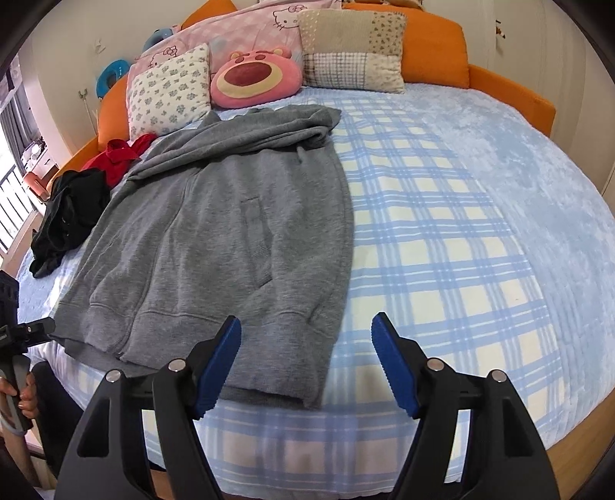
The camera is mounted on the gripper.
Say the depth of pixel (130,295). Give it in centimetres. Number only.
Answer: 21.9
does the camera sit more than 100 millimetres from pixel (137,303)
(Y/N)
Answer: Y
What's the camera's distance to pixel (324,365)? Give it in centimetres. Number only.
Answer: 16.0
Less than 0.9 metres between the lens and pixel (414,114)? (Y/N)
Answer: Y
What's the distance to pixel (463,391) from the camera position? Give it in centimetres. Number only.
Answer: 6.1
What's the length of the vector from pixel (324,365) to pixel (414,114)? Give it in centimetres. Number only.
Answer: 53.7
